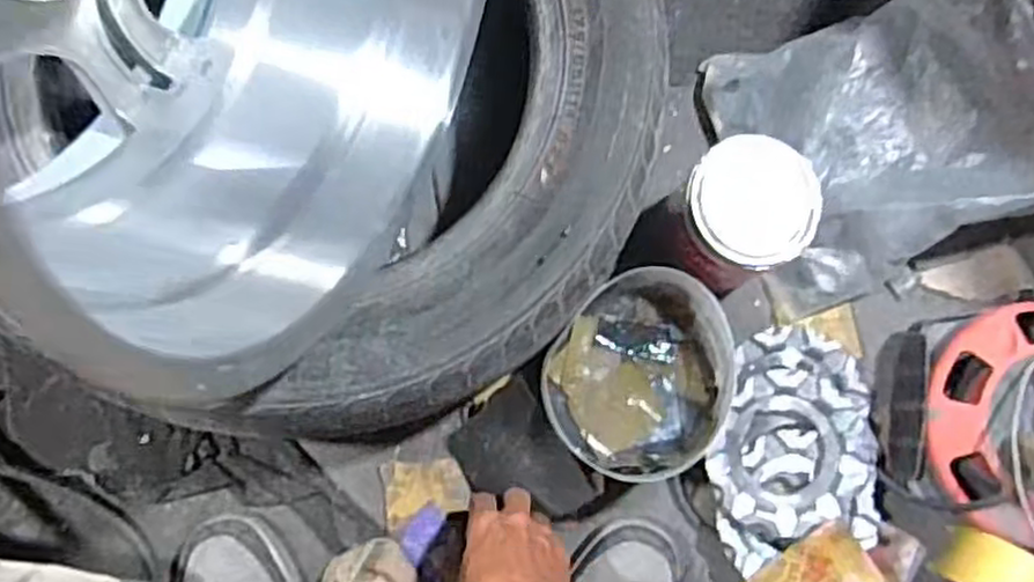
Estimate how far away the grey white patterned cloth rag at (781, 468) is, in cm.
71.5
